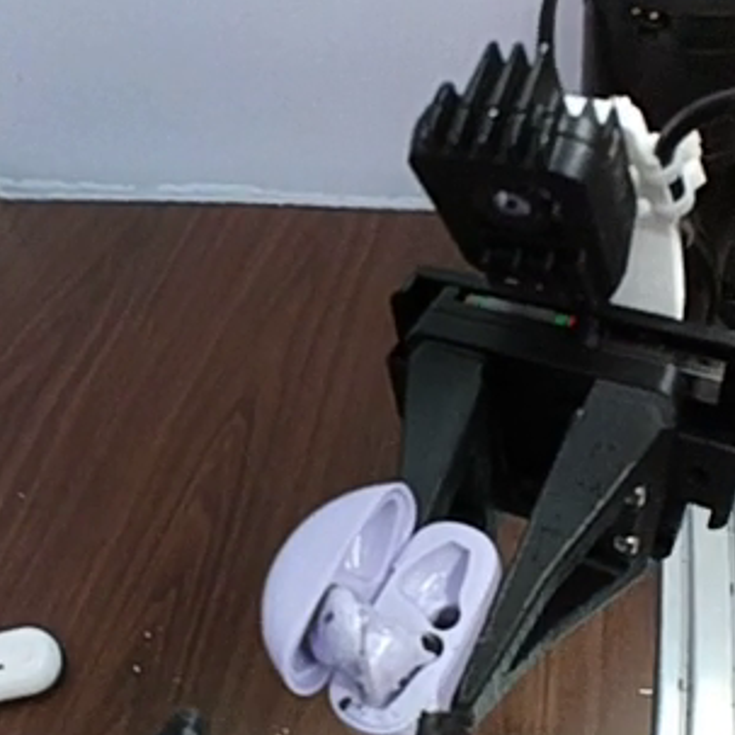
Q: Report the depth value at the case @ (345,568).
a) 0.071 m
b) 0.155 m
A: b
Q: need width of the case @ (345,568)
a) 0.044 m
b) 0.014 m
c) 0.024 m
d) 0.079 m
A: a
